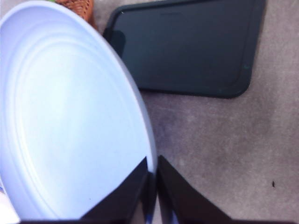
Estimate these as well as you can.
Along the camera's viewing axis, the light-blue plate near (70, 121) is 17.2 cm out.
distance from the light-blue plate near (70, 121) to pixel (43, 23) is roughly 7.4 cm
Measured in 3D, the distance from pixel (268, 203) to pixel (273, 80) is 13.2 cm.
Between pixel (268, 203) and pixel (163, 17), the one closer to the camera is pixel (268, 203).
